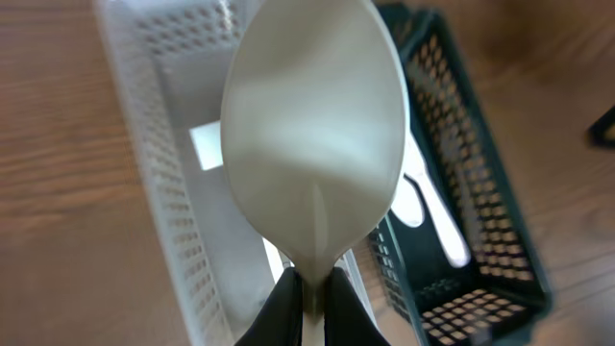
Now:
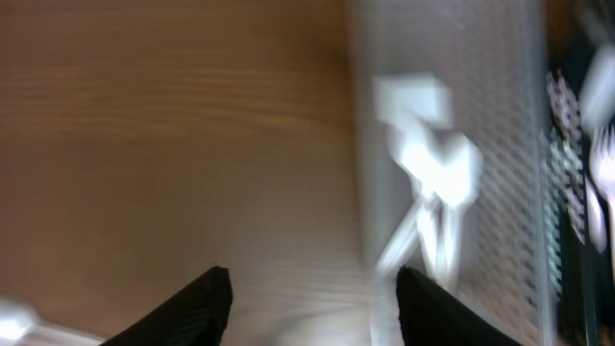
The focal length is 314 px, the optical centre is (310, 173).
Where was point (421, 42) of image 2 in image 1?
[221, 81]
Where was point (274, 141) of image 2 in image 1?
[87, 217]
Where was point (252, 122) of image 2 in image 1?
[55, 203]
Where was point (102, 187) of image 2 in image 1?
out of view
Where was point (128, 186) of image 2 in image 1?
out of view
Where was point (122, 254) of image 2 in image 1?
out of view
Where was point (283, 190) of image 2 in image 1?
[110, 268]
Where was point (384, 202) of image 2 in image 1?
[225, 246]
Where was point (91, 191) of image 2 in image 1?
out of view
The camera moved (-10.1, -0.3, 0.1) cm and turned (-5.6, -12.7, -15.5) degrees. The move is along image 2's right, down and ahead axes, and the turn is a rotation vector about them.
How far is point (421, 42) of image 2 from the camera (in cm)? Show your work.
Match in image 1: (221, 81)
Lens distortion: small
Without the rotation = (221, 81) rotated by (5.6, 12.7, 15.5) degrees = (322, 38)
Disparity in x = 322 − 421 = -99 px
Pixels from centre = 322 − 310 = 12 px
Depth = (focal length × move right − pixels from centre × move ahead) ÷ disparity = (314 × (-10.1) − 12 × 0.1) ÷ (-99) = (-3171.4 − 1.2) ÷ (-99) = -3172.6 ÷ (-99) = 32.0 cm
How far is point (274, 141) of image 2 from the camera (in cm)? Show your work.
Match in image 1: (87, 217)
Lens distortion: small
Without the rotation = (87, 217) rotated by (5.6, 12.7, 15.5) degrees = (179, 138)
Disparity in x = 179 − 274 = -95 px
Pixels from centre = 179 − 310 = -131 px
Depth = (focal length × move right − pixels from centre × move ahead) ÷ disparity = (314 × (-10.1) − (-131) × 0.1) ÷ (-95) = (-3171.4 − (-13.1)) ÷ (-95) = -3158.3 ÷ (-95) = 33.2 cm
